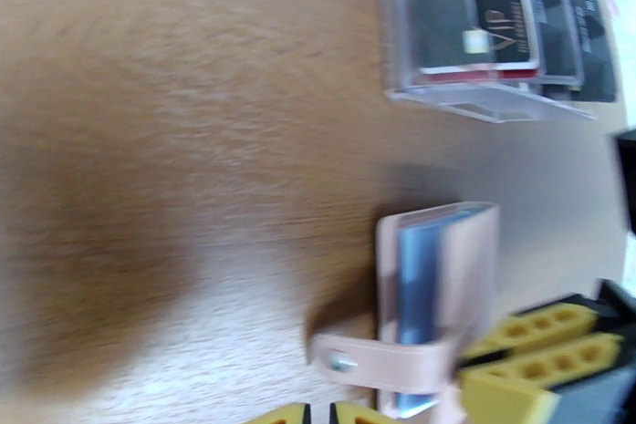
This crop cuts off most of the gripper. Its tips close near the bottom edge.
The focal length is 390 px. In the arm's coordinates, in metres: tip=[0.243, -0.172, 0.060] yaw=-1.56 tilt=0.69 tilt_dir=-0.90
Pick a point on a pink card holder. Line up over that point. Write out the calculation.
Pink card holder: at (384, 365)
Going straight down, the gripper lands at: (252, 344)
Gap right in the image ~ 0.037 m
Gap up in the image ~ -0.005 m
Image right, in the arm's axes = (cos(yaw), sin(yaw)) = (cos(-1.56), sin(-1.56)) = (0.011, -1.000)
Image up, in the arm's axes = (-sin(yaw), cos(yaw)) = (1.000, 0.011)
Move = gap right * image right + gap up * image up = 0.037 * (0.011, -1.000) + (-0.005) * (1.000, 0.011) = (-0.005, -0.037) m
Goal = tip + move = (0.243, -0.172) + (-0.005, -0.037) = (0.238, -0.209) m
Distance to move = sqrt((-0.005)**2 + (-0.037)**2) = 0.037 m
Lined up to begin with (within 0.02 m)? 0.037 >= 0.02, so no
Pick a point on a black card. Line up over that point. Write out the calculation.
Black card: at (599, 84)
Going straight down, the gripper lands at: (252, 344)
Gap right in the image ~ 0.161 m
Gap up in the image ~ 0.117 m
Image right, in the arm's axes = (cos(yaw), sin(yaw)) = (cos(-1.56), sin(-1.56)) = (0.011, -1.000)
Image up, in the arm's axes = (-sin(yaw), cos(yaw)) = (1.000, 0.011)
Move = gap right * image right + gap up * image up = 0.161 * (0.011, -1.000) + 0.117 * (1.000, 0.011) = (0.119, -0.160) m
Goal = tip + move = (0.243, -0.172) + (0.119, -0.160) = (0.362, -0.332) m
Distance to move = sqrt(0.119**2 + (-0.160)**2) = 0.199 m
Lined up to begin with (within 0.02 m)? 0.199 >= 0.02, so no
